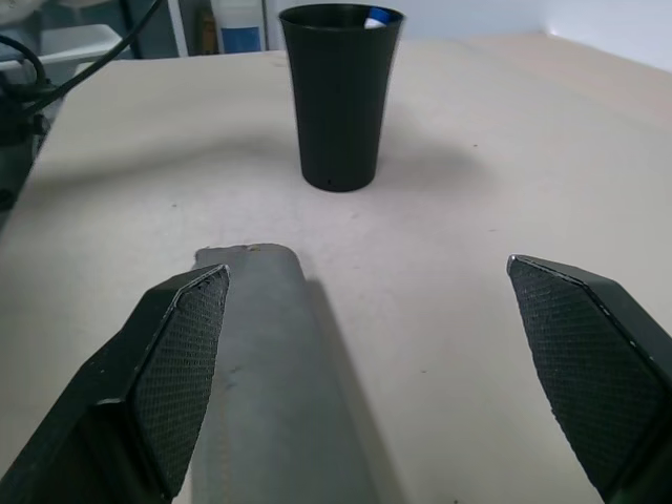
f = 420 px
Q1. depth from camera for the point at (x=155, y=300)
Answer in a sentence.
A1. The camera is 74mm from the point at (x=155, y=300).

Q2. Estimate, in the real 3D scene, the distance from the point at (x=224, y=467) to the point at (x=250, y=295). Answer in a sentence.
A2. I get 74mm.

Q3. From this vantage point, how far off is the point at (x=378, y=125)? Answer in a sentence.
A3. It's 291mm away.

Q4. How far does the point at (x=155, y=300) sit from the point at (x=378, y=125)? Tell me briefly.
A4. Approximately 246mm.

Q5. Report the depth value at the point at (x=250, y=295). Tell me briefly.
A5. 184mm or so.

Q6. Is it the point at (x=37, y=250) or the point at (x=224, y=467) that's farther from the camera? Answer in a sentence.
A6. The farther one is the point at (x=37, y=250).

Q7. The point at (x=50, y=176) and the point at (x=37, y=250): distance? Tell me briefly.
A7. approx 96mm

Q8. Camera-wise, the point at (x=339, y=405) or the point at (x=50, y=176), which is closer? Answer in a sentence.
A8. Pretty sure it's the point at (x=339, y=405).

